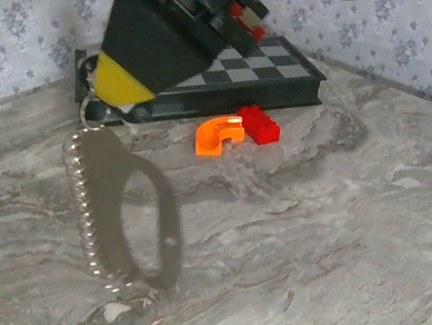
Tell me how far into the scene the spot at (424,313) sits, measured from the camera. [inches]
about 14.2in

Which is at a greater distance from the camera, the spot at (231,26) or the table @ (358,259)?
the table @ (358,259)

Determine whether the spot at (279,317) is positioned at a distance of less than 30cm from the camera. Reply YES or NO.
NO

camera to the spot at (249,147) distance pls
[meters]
about 0.564m

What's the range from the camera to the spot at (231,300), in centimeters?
about 36.8cm

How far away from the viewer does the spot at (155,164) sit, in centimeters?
about 52.8cm

